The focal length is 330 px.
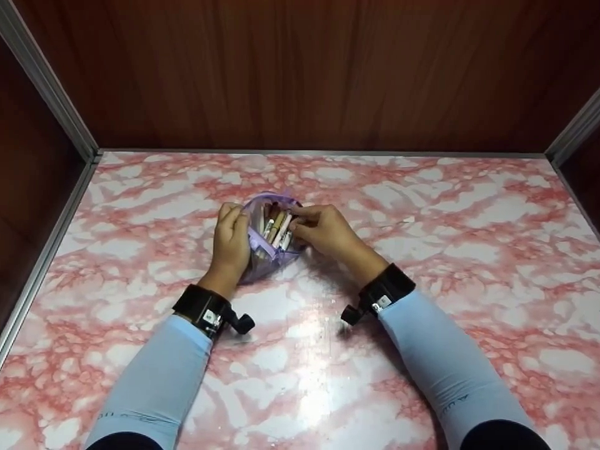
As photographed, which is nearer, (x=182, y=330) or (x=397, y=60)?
(x=182, y=330)

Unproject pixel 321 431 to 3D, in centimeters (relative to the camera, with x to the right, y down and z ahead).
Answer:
(3.1, 30.3, 48.3)

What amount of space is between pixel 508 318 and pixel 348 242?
31.9cm

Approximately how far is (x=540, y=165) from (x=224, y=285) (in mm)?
804

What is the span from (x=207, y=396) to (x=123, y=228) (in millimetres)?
381

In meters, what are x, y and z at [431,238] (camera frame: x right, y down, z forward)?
(0.268, 0.027, 0.691)

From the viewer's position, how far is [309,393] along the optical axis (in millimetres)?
512

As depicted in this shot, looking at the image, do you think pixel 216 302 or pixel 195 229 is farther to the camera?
pixel 195 229

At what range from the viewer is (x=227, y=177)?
765 millimetres

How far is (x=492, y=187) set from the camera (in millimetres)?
783

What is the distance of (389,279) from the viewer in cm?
52.4

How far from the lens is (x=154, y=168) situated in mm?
772

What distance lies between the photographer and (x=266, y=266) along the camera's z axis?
0.590 m

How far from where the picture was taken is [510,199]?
766mm

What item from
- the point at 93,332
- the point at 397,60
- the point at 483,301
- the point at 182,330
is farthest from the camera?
the point at 397,60

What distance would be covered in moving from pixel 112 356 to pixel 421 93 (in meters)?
0.803

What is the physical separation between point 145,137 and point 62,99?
185 millimetres

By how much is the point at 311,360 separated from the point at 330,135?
1.750 ft

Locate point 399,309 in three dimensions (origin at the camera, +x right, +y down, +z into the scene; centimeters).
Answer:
(15.0, 12.7, 50.5)

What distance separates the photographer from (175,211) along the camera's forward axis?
70.0cm

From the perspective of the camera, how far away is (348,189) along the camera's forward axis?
759 millimetres

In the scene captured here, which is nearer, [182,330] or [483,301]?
[182,330]

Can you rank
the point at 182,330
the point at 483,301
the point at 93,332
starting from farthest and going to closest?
the point at 483,301 → the point at 93,332 → the point at 182,330
